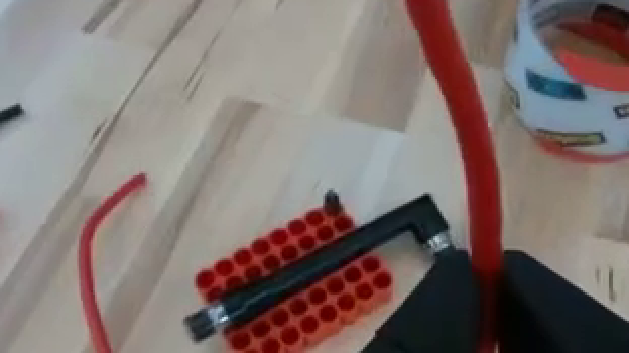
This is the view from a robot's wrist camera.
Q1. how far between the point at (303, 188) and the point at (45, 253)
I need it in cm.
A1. 10.8 cm

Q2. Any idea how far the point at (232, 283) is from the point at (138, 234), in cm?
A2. 5.4 cm

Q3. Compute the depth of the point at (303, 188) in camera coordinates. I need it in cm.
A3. 29.1 cm

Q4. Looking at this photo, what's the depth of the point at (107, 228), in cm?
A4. 28.9 cm

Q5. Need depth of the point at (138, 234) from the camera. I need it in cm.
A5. 28.6 cm

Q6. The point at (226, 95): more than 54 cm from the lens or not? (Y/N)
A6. N

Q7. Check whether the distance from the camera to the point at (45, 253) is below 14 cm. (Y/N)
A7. N

